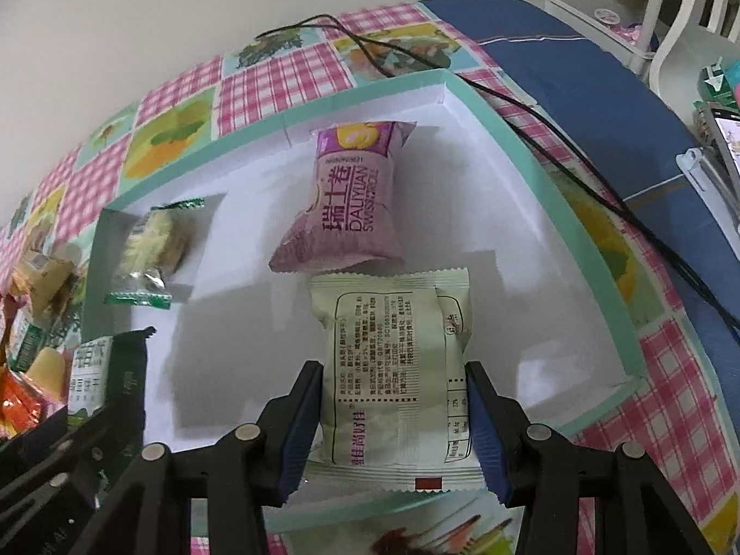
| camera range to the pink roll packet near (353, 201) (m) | 0.145 |
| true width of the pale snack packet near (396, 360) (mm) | 47 |
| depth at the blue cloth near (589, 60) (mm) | 257 |
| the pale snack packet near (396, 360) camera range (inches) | 4.3 |
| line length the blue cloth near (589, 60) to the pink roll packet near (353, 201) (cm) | 33.2 |
